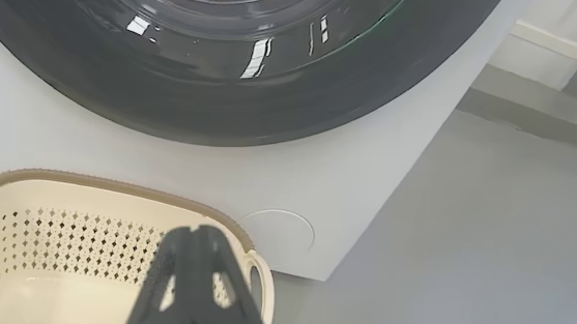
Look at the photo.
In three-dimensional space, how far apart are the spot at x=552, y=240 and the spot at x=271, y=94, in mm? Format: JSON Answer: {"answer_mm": 791}
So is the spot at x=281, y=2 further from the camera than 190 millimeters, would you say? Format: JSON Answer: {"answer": true}
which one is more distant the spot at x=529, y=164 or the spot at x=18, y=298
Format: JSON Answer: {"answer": "spot at x=529, y=164"}
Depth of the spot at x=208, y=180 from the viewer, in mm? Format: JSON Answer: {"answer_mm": 545}
